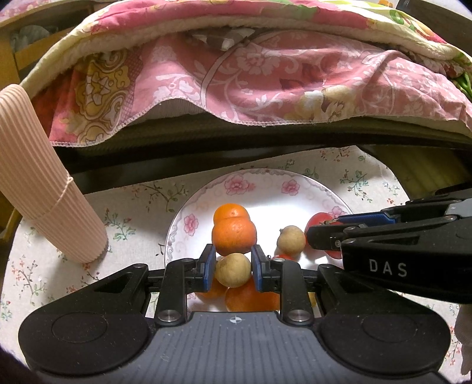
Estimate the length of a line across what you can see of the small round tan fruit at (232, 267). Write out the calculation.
Physical size ~ 2.5 cm
Opposite edges: (232, 253), (232, 288)
Size in pixels = 288 - 253 = 35 px
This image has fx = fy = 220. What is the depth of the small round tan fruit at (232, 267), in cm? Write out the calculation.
Depth = focal length * physical size / size in pixels = 220 * 2.5 / 35 = 15.7 cm
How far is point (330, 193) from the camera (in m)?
0.213
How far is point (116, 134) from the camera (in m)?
0.213
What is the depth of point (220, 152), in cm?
22.6
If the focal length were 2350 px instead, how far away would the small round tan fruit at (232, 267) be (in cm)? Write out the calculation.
Depth = focal length * physical size / size in pixels = 2350 * 2.5 / 35 = 167.9 cm
